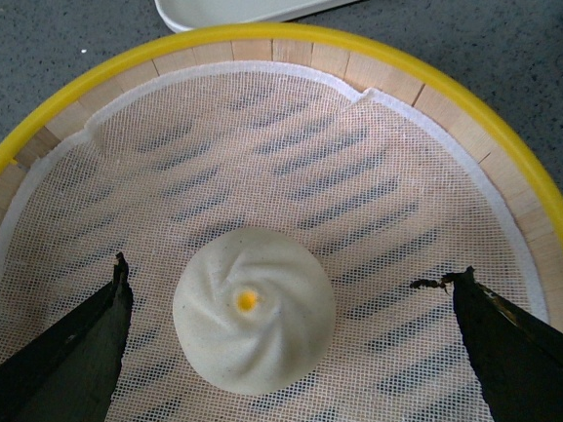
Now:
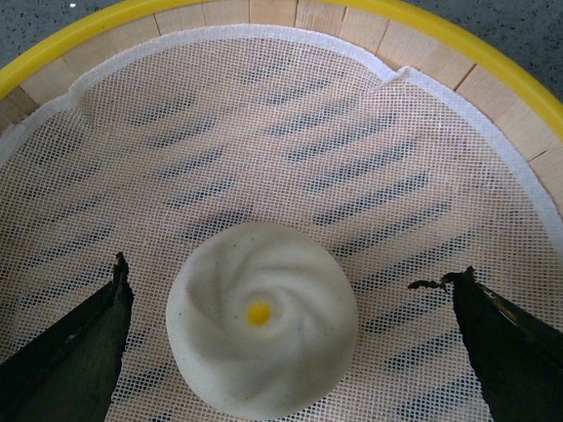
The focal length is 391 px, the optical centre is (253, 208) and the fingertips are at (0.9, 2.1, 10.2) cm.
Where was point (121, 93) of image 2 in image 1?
[128, 125]
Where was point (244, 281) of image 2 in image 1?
[234, 275]
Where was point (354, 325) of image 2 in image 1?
[331, 309]
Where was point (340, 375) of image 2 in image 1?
[321, 354]
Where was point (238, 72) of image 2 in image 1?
[227, 101]
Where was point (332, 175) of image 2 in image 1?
[312, 185]
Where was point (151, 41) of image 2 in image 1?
[151, 81]
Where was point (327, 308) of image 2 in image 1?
[305, 295]
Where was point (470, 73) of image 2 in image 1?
[422, 91]
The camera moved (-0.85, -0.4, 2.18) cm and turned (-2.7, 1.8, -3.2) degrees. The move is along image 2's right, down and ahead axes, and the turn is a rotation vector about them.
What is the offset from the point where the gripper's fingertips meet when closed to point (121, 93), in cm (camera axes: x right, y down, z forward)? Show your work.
Match in image 1: (128, 125)
Lens distortion: small
With the camera's turn undone = (128, 125) rotated by (2.7, -1.8, 3.2) degrees = (118, 97)
Shift in y = 97 - 93 = 4 px, too small to triangulate
Depth: about 14.7 cm
Right of the camera = (x - centre x) * depth / focal length = (121 - 253) * 14.7 / 391 = -5.0 cm
Down from the camera = (y - centre y) * depth / focal length = (93 - 208) * 14.7 / 391 = -4.3 cm
Offset = (right, down, depth) - fingertips = (-5.0, -4.3, 14.7) - (0.9, 2.1, 10.2) = (-5.9, -6.4, 4.5) cm
Is that point where the fingertips would close? no
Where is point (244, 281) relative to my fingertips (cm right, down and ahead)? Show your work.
Match in image 1: (234, 275)
Lens distortion: small
With the camera's turn undone = (234, 275) rotated by (2.7, -1.8, 3.2) degrees = (219, 255)
Shift in y = 255 - 281 = -26 px
Pixels from centre = 255 - 208 = 47 px
Depth = (focal length * move down - pixels from centre * move ahead) / shift = (391 * (-0.4) - 47 * 2.18) / (-26) = (-156.4 - 102.46) / (-26) = -258.86 / (-26) = 10.0 cm
Right of the camera = (x - centre x) * depth / focal length = (244 - 253) * 10.0 / 391 = -0.2 cm
Down from the camera = (y - centre y) * depth / focal length = (281 - 208) * 10.0 / 391 = 1.9 cm
Offset = (right, down, depth) - fingertips = (-0.2, 1.9, 10.0) - (0.9, 2.1, 10.2) = (-1.1, -0.2, -0.2) cm
Is that point where the fingertips would close? yes
